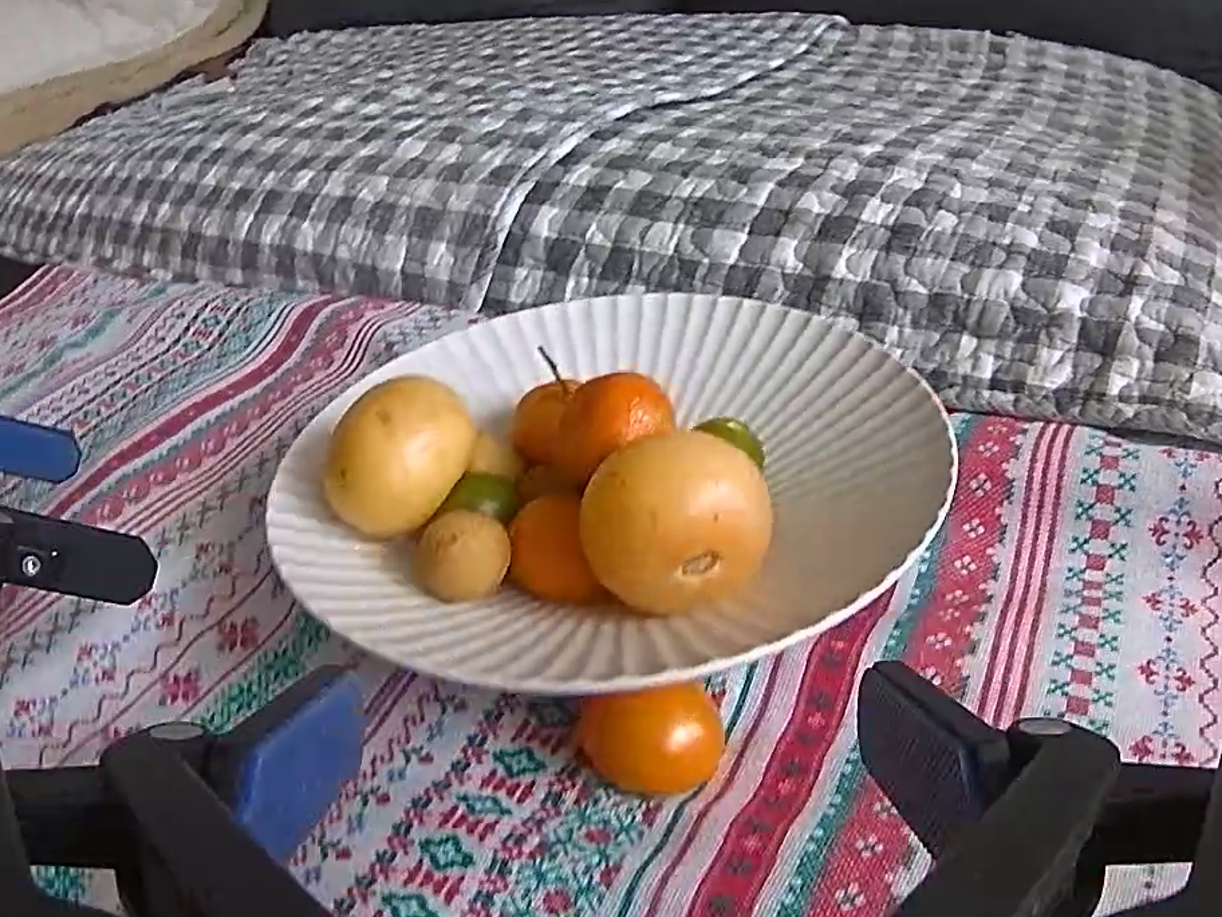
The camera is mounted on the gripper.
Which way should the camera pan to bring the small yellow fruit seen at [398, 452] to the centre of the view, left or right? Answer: left
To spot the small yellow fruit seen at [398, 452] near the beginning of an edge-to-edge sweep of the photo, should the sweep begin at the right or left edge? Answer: left
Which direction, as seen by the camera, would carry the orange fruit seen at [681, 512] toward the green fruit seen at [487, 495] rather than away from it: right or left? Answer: left
